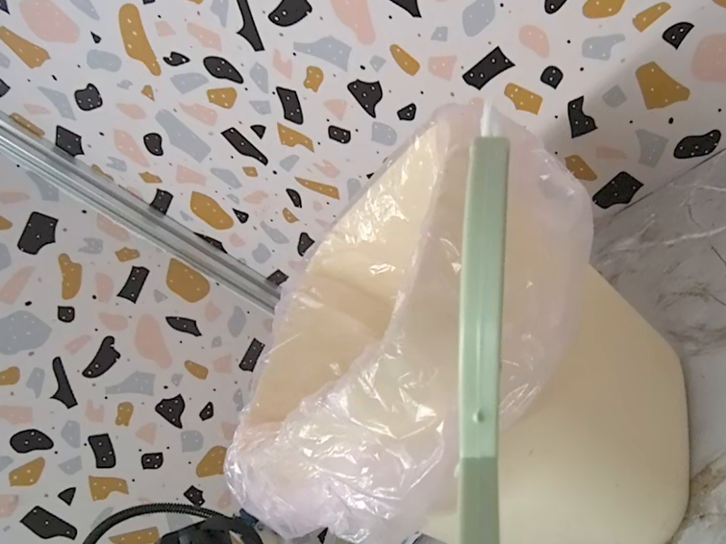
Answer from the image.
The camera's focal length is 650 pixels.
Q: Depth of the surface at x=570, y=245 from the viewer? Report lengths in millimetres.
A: The camera is 359 mm from the surface at x=570, y=245.
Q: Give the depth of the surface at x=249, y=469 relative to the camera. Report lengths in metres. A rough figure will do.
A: 0.41 m.
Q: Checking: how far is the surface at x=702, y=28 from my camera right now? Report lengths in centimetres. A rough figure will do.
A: The depth is 56 cm.
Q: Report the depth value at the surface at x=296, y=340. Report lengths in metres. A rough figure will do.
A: 0.51 m from the camera.
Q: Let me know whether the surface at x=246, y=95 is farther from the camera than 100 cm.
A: No.
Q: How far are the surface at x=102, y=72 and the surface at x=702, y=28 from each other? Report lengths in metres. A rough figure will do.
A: I get 0.65 m.
